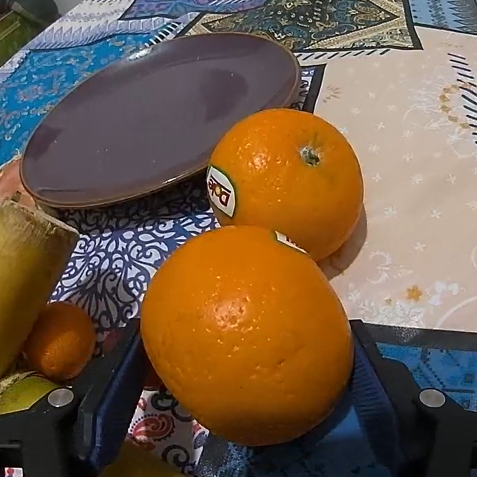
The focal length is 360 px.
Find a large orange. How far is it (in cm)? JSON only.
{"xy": [246, 333], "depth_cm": 7.9}
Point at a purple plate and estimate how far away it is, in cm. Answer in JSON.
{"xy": [142, 125], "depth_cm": 22.5}
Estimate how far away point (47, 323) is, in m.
0.121
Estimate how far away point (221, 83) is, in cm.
22.9
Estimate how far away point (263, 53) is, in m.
0.230
